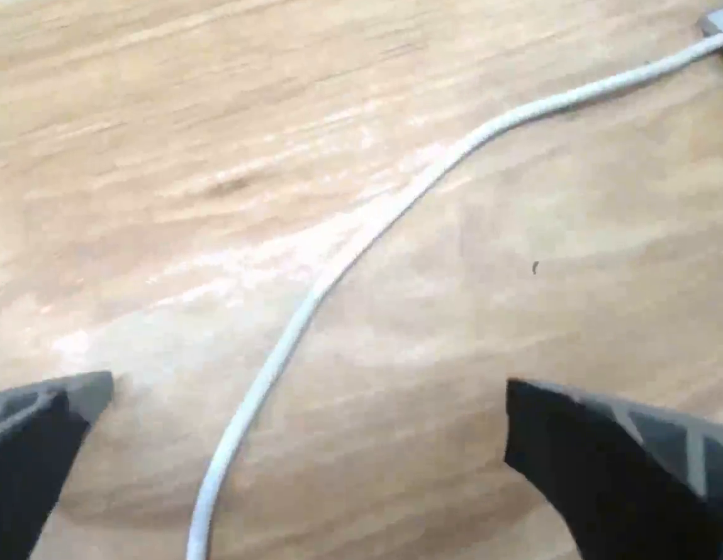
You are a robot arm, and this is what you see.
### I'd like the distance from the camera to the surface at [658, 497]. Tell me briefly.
7.6 centimeters or so.

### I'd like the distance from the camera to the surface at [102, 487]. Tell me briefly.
12.1 centimeters or so.

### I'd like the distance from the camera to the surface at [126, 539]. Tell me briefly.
11.9 centimeters or so.

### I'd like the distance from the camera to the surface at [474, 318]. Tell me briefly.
13.8 centimeters or so.

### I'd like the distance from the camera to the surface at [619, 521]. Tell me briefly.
8.5 centimeters or so.

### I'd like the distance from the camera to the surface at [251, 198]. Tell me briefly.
13.6 centimeters or so.

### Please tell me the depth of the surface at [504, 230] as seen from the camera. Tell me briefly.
About 14.3 centimeters.

